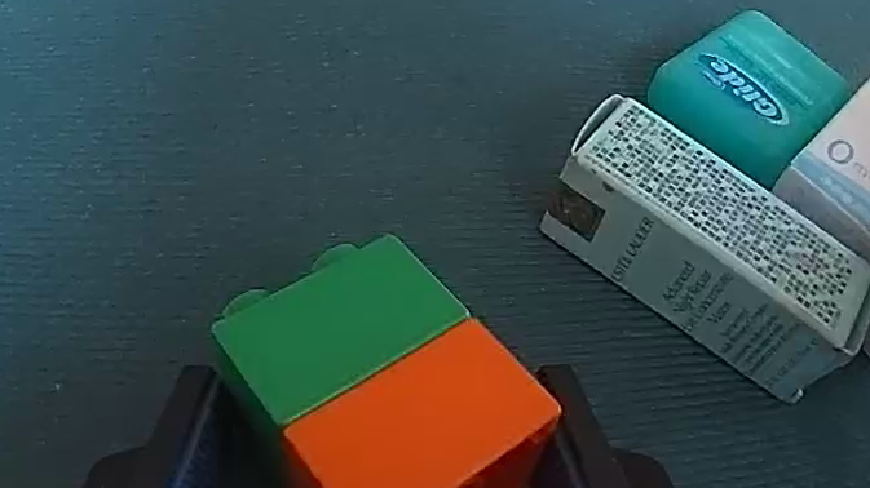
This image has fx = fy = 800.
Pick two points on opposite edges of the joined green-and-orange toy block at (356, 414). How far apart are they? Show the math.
Actual span ≈ 3.2 cm
Opposite edges: (283, 466), (484, 326)
Apparent span = √((484 − 283)² + (466 − 326)²) = 245 px
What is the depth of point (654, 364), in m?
0.138
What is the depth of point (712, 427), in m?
0.130
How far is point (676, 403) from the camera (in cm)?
13.3
